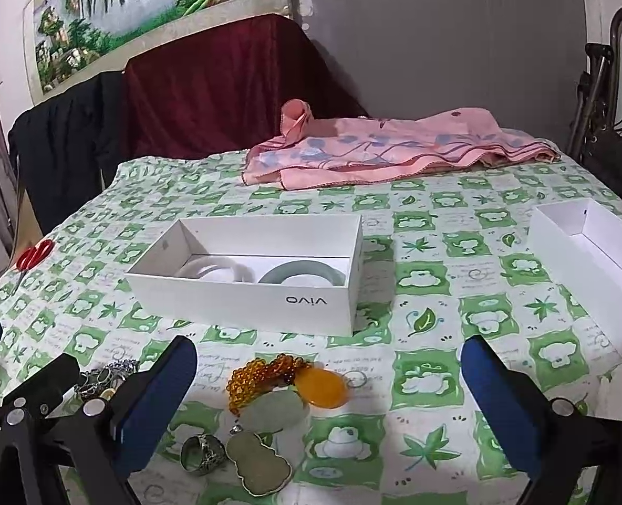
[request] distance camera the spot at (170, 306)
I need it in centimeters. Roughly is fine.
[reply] 24
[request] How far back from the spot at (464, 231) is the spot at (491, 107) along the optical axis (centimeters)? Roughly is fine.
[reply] 36
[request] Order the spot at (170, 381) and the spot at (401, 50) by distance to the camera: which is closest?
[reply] spot at (170, 381)
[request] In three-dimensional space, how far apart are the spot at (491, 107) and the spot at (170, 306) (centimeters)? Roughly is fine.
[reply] 82
